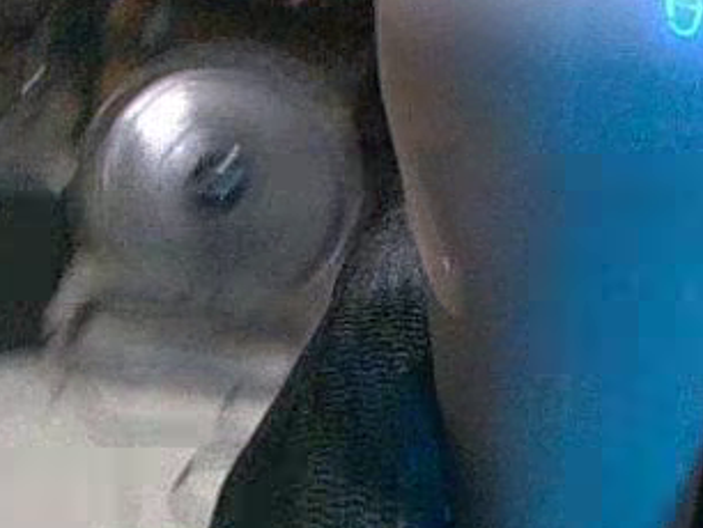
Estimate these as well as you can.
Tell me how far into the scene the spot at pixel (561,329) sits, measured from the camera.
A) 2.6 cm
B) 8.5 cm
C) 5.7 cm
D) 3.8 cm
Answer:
C
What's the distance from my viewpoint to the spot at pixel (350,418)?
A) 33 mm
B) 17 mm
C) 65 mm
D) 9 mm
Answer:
C
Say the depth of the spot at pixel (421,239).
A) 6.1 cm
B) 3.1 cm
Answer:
A
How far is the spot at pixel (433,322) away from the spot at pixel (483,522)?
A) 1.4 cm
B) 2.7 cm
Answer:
A
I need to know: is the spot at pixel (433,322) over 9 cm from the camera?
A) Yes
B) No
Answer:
B
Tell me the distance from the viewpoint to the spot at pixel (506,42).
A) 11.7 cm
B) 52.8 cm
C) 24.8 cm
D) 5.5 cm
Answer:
D
